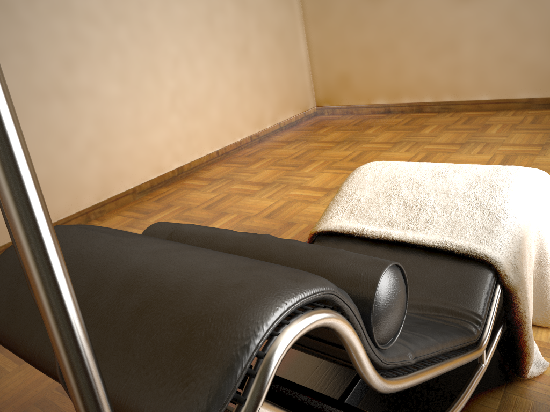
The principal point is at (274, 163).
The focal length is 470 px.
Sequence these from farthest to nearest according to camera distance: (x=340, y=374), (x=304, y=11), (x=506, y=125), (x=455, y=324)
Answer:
(x=304, y=11) > (x=506, y=125) > (x=340, y=374) > (x=455, y=324)

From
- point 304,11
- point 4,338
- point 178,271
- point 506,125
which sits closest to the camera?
point 178,271

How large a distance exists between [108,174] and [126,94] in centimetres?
60

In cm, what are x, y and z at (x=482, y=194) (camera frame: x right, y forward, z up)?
(61, 140, -9)

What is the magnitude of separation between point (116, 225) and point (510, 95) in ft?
11.3

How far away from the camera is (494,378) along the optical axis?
4.47 feet

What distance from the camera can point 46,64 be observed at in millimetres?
2986

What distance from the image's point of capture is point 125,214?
3266 millimetres

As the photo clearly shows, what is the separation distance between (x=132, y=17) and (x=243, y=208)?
1.66m

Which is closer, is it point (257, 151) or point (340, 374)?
point (340, 374)

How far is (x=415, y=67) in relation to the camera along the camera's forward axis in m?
4.60

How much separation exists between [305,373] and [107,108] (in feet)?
8.08

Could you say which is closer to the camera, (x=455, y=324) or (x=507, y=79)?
(x=455, y=324)

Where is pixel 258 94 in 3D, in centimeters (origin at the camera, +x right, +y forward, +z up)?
(-16, 462, 67)

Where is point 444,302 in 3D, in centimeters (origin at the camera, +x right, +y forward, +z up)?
(43, 120, -35)

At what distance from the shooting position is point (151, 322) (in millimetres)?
521

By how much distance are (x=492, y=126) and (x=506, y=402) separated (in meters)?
2.91

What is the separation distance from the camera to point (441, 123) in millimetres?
4170

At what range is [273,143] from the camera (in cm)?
450

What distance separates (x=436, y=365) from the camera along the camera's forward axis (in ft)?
2.82

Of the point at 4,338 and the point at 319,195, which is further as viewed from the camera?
the point at 319,195

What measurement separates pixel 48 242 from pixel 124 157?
10.8 ft

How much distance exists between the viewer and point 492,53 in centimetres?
415
